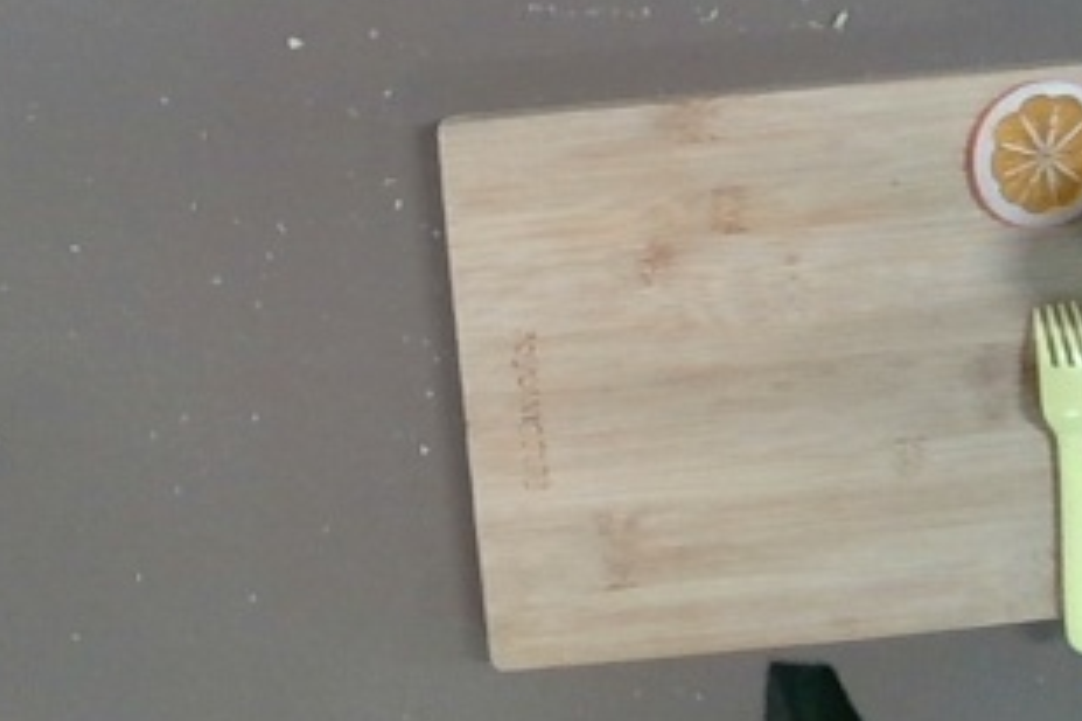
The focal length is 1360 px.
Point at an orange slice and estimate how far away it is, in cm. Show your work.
Location: (1045, 141)
Endpoints: (1043, 82), (1043, 225)
Size in the image = 225 − 82 = 143 px
Physical size ≈ 5.6 cm
Distance from the camera = focal length × physical size / size in the image = 1360 × 5.6 / 143 = 53.3 cm
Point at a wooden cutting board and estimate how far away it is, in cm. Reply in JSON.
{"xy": [751, 379], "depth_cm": 54.7}
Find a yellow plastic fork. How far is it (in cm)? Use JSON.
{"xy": [1069, 372], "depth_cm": 53.6}
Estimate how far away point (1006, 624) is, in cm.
58.5
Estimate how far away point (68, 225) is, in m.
0.544
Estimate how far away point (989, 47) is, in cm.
53.2
